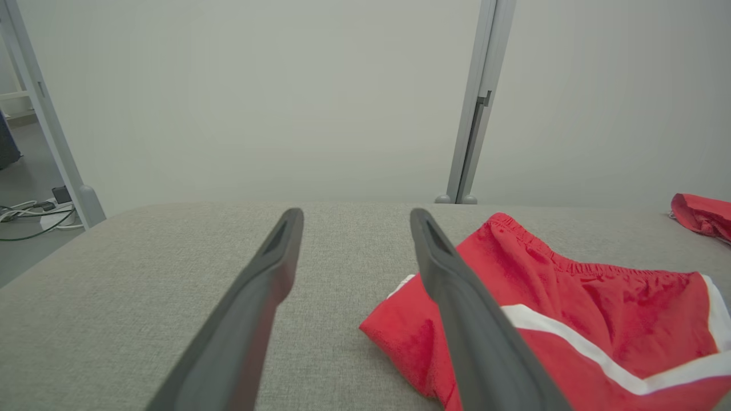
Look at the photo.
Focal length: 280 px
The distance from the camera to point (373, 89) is six hundred twenty-seven millimetres.
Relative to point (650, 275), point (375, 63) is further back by three hundred seventy-four millimetres.
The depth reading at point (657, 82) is six hundred three millimetres.
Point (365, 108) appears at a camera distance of six hundred forty-five millimetres.
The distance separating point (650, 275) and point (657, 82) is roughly six hundred forty-five millimetres.
